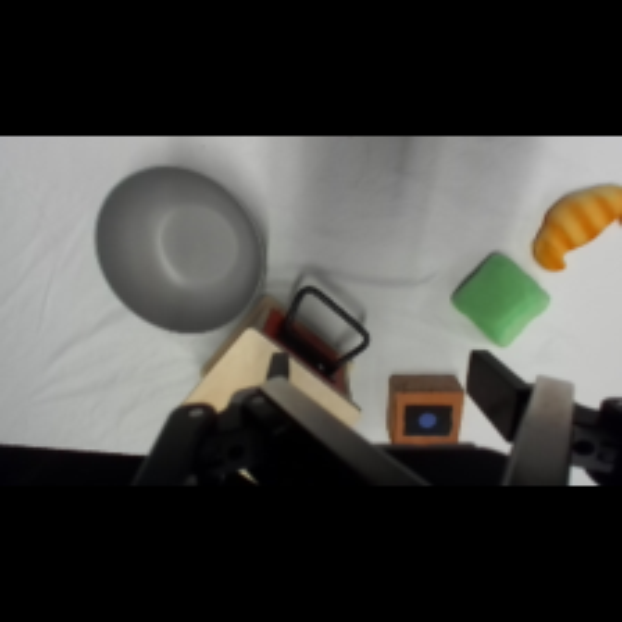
Q1. The point at [51, 223] is how far from the camera? Measure in m.
A1. Approx. 0.404 meters.

Q2. Now find how far the point at [115, 423] is from the point at [503, 320]. Measure in m.
A2. Approx. 0.549 meters.

Q3. In this picture, how far from the camera is the point at [551, 237]? Measure in m.
A3. Approx. 0.376 meters.

Q4. From this vantage point, how far off is the point at [553, 287]? Measure in m.
A4. Approx. 0.414 meters.

Q5. Is the separation between the point at [412, 384] and the camera under 0.3 meters?
A5. No.

Q6. depth from camera for the point at [503, 320]
Measure in m.
A6. Approx. 0.376 meters.

Q7. please estimate depth for the point at [115, 423]
Measure in m.
A7. Approx. 0.504 meters.

